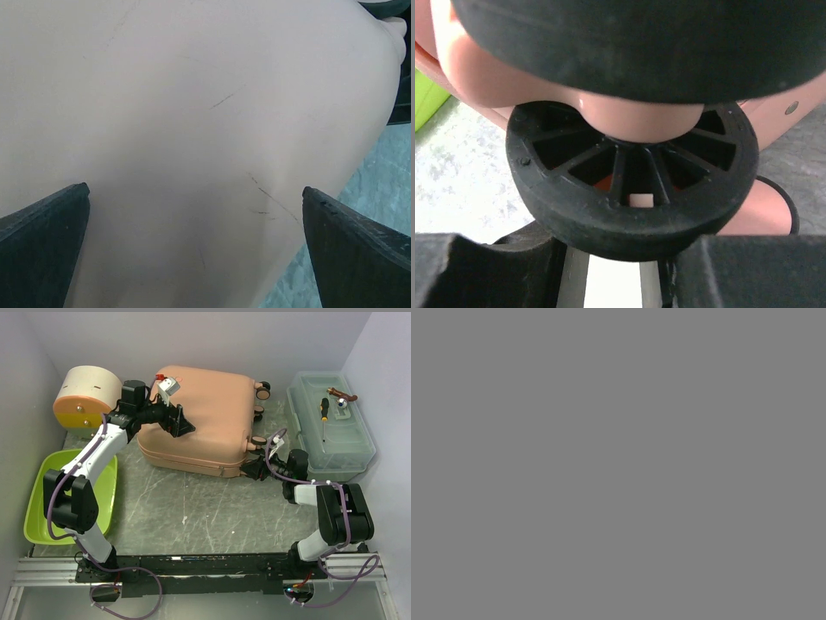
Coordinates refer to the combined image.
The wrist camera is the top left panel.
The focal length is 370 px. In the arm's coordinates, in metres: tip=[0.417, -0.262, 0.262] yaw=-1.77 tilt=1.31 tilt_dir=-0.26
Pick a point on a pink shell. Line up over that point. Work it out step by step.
Pink shell: at (103, 70)
Going straight down, the gripper lands at: (182, 210)
Gap right in the picture: about -0.044 m
Gap up in the picture: about 0.065 m
Picture right, in the arm's axes = (cos(yaw), sin(yaw)) = (cos(-1.77), sin(-1.77)) = (-0.198, -0.980)
Picture up, in the arm's axes = (-sin(yaw), cos(yaw)) = (0.980, -0.198)
Move = gap right * picture right + gap up * picture up = -0.044 * (-0.198, -0.980) + 0.065 * (0.980, -0.198) = (0.072, 0.030) m
Goal = tip + move = (0.417, -0.262) + (0.072, 0.030) = (0.489, -0.232) m
Length of the move = sqrt(0.072^2 + 0.030^2) = 0.078 m
Lined up before the move (within 0.02 m)? 0.078 >= 0.02, so no
